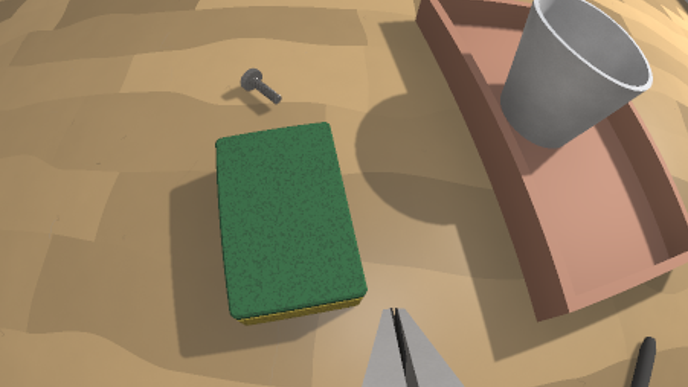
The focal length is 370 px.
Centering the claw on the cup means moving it 91 millimeters right and 99 millimeters up.
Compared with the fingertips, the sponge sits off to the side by 43 millimeters left.
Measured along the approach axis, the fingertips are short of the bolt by 103 millimeters.
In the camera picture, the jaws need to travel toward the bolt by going up.
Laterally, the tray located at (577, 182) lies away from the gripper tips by 129 millimeters right.
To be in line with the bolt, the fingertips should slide 75 millimeters left.
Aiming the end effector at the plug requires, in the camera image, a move down.
